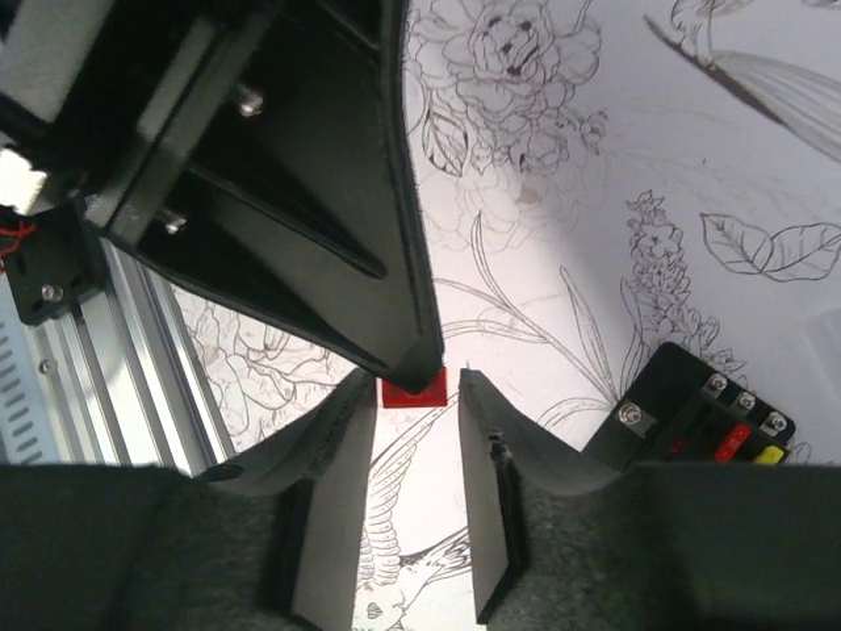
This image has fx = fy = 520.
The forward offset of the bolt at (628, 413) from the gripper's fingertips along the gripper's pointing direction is 5 centimeters.
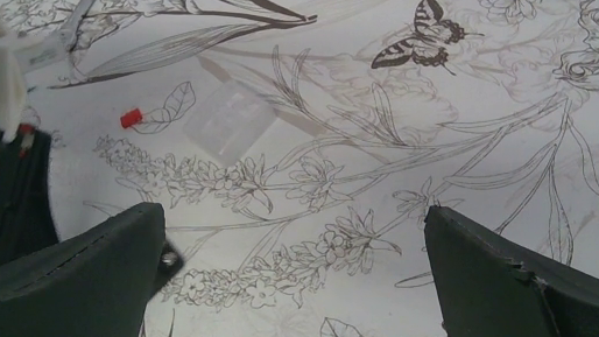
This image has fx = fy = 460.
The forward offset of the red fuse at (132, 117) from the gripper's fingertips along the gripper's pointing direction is 21 centimeters.
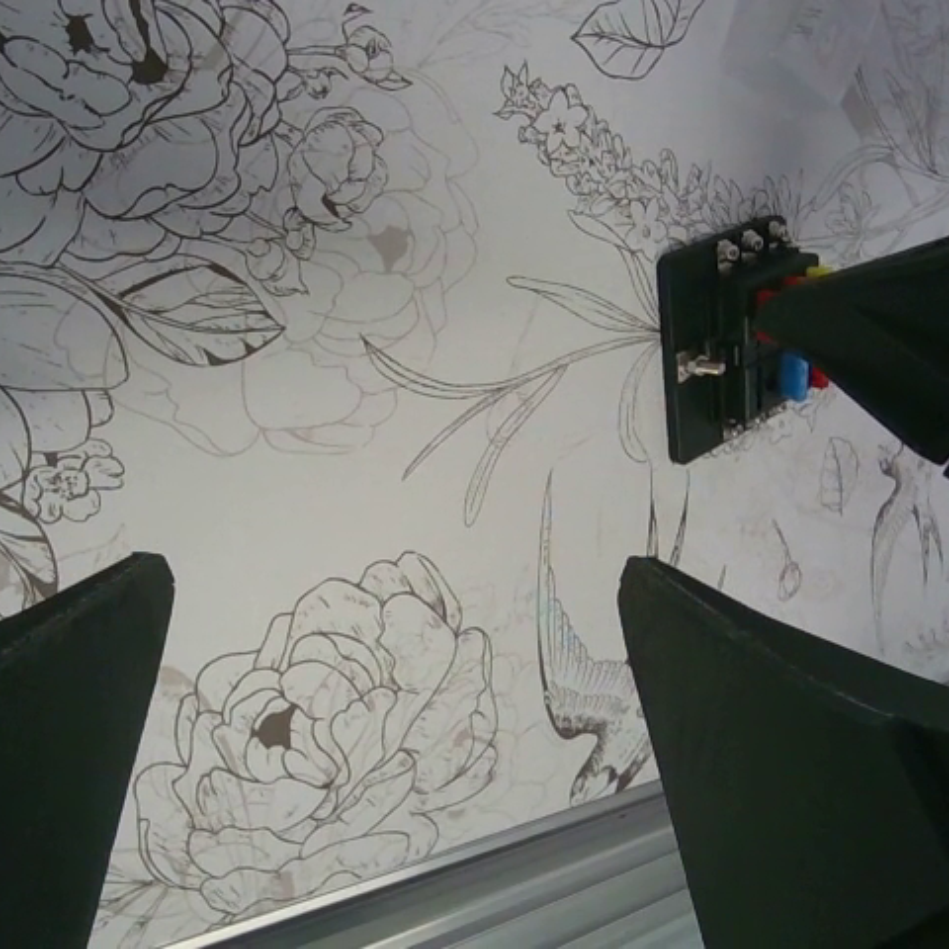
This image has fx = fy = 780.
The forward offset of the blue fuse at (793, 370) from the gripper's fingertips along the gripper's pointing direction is 14 centimeters.
